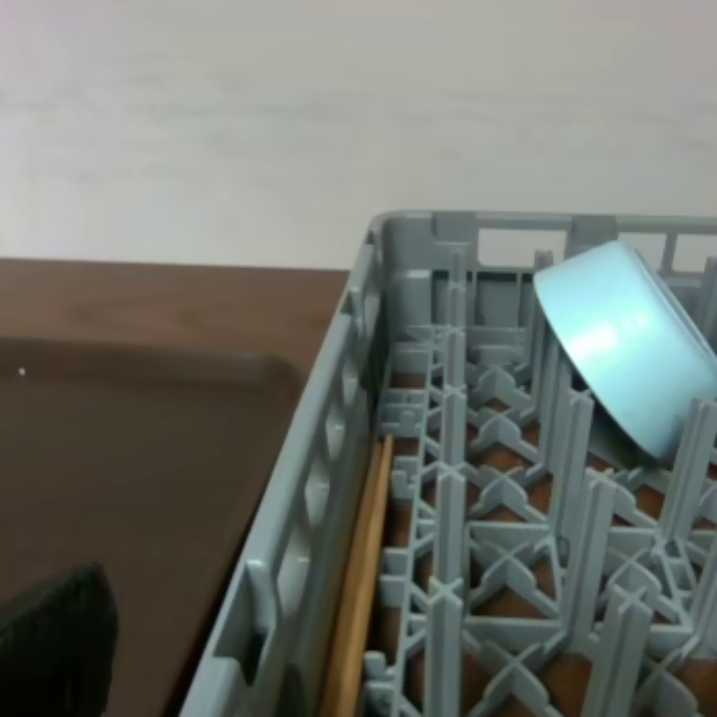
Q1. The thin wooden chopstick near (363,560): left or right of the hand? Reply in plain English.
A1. With respect to the fingers, the thin wooden chopstick near (363,560) is located on the left.

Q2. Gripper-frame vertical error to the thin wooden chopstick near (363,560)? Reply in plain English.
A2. The gripper's vertical error to the thin wooden chopstick near (363,560), expressed in its own frame, is 12.6 cm down.

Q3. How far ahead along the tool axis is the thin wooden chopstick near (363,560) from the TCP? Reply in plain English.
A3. The remaining forward travel before the fingers are even with the thin wooden chopstick near (363,560) is 16.0 cm.

